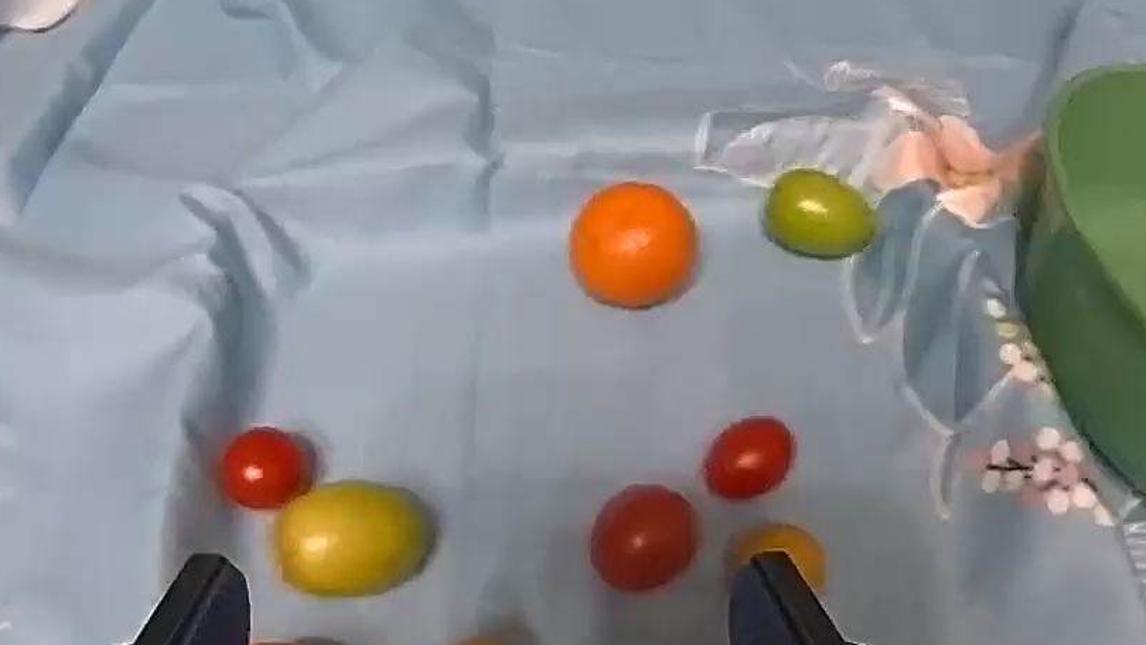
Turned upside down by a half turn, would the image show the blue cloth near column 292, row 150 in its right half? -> Yes
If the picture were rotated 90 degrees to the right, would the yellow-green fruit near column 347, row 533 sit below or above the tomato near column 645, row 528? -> Above
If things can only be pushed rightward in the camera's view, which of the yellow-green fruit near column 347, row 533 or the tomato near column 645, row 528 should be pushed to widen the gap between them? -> The tomato
